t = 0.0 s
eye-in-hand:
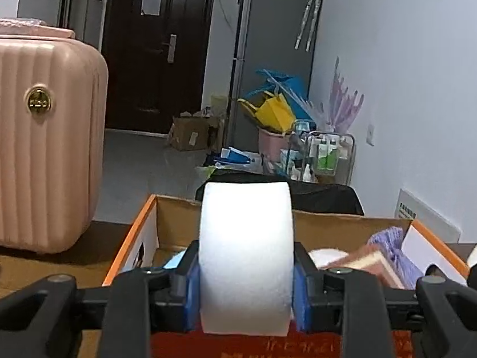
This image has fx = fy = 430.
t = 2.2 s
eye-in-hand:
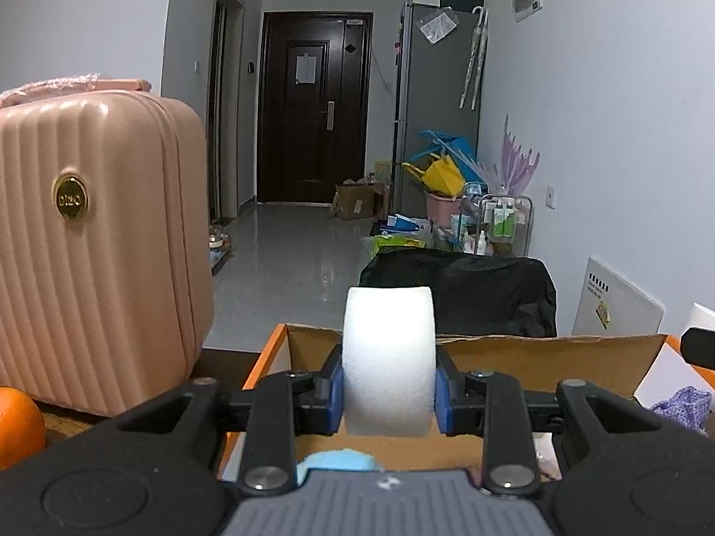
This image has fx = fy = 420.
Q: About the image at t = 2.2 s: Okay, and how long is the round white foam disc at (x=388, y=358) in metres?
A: My estimate is 0.050 metres.
